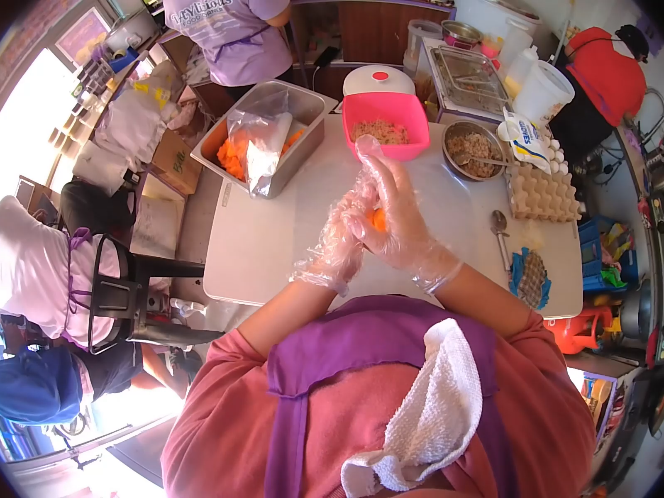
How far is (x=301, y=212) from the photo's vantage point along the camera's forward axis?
0.656 metres

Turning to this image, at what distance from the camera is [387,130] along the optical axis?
2.239 feet

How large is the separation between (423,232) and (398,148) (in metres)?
0.430

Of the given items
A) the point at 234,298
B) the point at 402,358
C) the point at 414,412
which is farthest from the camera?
the point at 234,298

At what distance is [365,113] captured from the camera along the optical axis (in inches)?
26.49

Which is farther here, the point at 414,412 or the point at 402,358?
the point at 402,358

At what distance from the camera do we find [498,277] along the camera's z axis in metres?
0.583

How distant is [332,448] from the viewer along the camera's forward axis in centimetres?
13.3

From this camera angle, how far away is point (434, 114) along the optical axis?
2.638 feet

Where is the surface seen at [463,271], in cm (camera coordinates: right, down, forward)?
(16.1, 2.7, 28.3)

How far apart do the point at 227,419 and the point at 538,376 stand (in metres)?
0.287

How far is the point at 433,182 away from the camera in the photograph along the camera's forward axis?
68.0 centimetres

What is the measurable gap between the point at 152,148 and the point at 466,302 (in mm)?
1486

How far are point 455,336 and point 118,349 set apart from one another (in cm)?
119.6

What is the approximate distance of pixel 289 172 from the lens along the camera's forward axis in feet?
2.110

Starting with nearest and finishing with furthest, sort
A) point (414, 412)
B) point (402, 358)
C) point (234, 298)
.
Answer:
point (414, 412) < point (402, 358) < point (234, 298)

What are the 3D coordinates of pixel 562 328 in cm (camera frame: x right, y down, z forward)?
(115.5, 38.9, 83.3)

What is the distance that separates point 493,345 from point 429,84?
1136mm

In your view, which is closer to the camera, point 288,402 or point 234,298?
point 288,402

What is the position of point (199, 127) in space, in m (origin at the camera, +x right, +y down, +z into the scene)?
(-0.944, -0.868, 1.487)

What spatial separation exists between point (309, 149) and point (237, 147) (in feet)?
0.662

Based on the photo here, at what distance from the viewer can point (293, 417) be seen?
16.6cm
